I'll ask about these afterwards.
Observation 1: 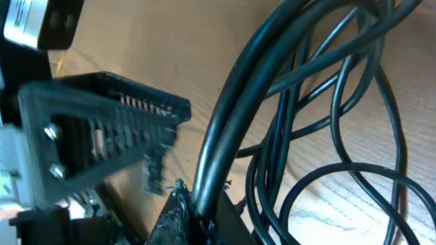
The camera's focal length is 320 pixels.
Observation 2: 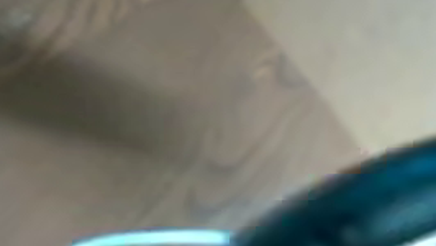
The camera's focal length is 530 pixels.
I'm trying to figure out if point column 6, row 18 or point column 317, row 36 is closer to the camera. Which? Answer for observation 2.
That would be point column 6, row 18.

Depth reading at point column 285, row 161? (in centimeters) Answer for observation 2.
About 72.0 centimeters from the camera.

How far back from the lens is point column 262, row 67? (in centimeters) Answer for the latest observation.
Around 84.1 centimeters.

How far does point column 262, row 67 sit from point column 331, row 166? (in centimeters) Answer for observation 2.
Estimated: 18.3 centimeters.

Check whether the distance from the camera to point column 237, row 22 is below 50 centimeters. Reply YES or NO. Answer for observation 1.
YES

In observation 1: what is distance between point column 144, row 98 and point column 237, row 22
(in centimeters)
Straight line: 21.1 centimeters.

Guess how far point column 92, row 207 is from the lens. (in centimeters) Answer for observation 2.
Its depth is about 42.6 centimeters.

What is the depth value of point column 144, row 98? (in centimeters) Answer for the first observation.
It's 23.4 centimeters away.

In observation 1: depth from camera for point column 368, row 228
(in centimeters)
Roughly 27.1 centimeters from the viewpoint.

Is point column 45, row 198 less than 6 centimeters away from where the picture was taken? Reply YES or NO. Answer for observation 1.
NO

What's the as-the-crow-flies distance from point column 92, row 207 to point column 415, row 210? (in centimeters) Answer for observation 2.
About 39.0 centimeters, straight-line.

